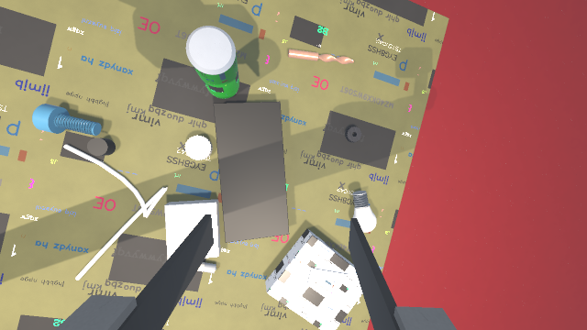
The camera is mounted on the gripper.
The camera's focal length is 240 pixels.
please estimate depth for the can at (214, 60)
approximately 26 centimetres
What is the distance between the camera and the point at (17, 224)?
approximately 35 centimetres
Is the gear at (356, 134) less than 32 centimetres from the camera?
no
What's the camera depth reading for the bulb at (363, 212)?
approximately 41 centimetres
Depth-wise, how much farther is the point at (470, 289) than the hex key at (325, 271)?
approximately 113 centimetres
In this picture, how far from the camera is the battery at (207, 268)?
approximately 39 centimetres
